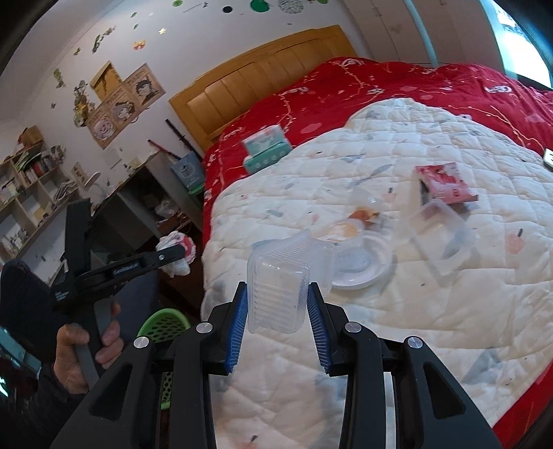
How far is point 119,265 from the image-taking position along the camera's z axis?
16.0 cm

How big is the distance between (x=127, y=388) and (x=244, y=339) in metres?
0.204

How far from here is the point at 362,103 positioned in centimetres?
72.1

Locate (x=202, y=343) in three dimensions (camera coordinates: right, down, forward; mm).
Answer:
(-27, 40, 68)

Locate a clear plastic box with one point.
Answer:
[280,287]

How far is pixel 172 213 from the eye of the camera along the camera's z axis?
1624 mm

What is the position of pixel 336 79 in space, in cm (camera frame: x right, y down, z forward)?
(44.4, -114.3, 121.0)

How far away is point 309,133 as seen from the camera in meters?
0.673

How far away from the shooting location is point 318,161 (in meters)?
0.477

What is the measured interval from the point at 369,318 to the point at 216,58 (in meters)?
2.056

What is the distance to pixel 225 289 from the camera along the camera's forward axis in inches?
11.87

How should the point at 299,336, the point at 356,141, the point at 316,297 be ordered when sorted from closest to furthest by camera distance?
the point at 316,297
the point at 299,336
the point at 356,141

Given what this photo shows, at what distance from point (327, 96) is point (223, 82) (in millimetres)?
896

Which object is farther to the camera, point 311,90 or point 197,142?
point 197,142

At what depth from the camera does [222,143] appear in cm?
135.2

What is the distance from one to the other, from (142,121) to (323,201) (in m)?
1.959

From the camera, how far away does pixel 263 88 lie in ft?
4.877

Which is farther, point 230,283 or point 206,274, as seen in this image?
point 206,274
